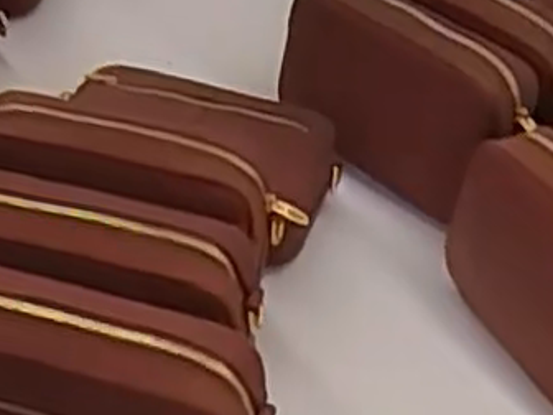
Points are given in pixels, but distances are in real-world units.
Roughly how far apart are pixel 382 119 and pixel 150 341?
33.5 centimetres

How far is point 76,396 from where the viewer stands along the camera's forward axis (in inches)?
21.50

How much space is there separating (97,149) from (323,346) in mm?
194

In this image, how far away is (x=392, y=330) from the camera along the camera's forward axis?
0.740 metres

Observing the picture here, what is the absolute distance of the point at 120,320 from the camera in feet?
1.832

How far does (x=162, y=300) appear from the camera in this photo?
582 mm

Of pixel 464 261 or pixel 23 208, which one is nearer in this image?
pixel 23 208

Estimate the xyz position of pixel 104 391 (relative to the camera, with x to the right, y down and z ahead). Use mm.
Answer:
(-82, 87, 542)

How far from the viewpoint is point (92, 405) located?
1.795ft

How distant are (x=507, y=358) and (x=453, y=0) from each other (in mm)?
258

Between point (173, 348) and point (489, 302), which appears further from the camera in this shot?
point (489, 302)

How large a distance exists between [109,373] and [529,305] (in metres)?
0.282

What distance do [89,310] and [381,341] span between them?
234 mm

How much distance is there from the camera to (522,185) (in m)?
0.666

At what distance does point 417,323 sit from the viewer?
0.742 metres

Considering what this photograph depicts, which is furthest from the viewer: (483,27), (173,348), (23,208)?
(483,27)

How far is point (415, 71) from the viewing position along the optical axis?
30.94 inches

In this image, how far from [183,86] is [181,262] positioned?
0.797 ft

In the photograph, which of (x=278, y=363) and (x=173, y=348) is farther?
(x=278, y=363)

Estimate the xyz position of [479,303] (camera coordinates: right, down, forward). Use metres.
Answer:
(0.131, 0.061, 0.740)

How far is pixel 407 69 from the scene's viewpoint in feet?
2.585

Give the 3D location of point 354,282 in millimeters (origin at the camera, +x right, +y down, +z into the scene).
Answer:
(53, 51, 779)

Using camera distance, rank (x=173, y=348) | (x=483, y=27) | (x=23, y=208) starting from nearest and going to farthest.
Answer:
(x=173, y=348), (x=23, y=208), (x=483, y=27)
